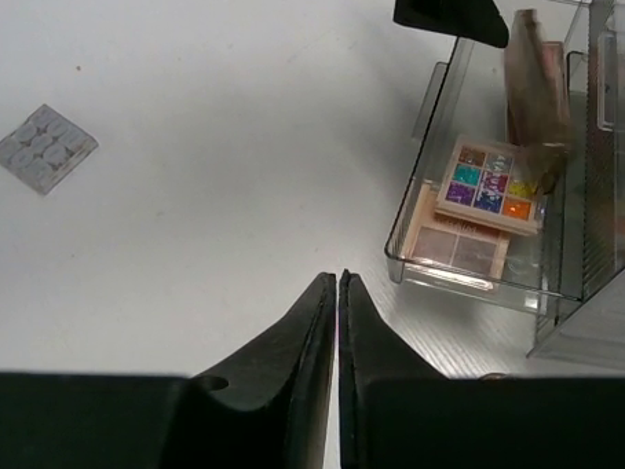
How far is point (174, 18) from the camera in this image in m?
0.573

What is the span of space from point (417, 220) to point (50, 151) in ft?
1.153

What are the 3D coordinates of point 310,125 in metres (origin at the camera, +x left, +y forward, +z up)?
(0.001, 0.493, 0.099)

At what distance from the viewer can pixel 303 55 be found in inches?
20.87

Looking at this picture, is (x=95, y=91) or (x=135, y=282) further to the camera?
(x=95, y=91)

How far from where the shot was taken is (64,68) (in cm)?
56.0

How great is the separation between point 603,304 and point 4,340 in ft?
1.405

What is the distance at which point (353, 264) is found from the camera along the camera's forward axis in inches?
16.95

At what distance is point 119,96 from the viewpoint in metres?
0.535

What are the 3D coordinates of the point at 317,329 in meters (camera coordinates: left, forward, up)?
(-0.001, 0.104, -0.018)

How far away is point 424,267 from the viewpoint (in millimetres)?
349

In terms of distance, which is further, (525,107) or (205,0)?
(205,0)

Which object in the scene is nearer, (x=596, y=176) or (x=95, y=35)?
(x=596, y=176)

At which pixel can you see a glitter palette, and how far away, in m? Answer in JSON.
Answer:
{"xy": [485, 183], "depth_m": 0.366}

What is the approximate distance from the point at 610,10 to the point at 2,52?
0.571 m

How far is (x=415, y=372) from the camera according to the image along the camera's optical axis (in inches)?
3.33

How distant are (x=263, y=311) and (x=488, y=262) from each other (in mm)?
175

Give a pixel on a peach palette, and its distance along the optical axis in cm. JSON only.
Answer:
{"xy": [456, 251], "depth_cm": 35.8}

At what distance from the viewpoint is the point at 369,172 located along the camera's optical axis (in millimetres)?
464
